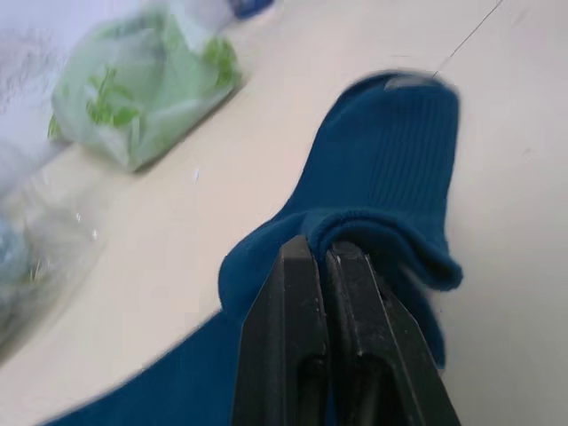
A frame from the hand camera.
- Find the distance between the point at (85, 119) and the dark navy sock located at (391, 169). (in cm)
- About 27.8 centimeters.
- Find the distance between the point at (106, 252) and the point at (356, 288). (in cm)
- About 26.3 centimeters.
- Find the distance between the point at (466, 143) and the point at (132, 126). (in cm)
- About 25.4 centimeters.
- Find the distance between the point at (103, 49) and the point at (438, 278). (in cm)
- About 35.3 centimeters.
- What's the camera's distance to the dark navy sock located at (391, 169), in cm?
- About 17.5 centimeters.
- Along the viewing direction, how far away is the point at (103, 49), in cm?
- About 32.5 centimeters.
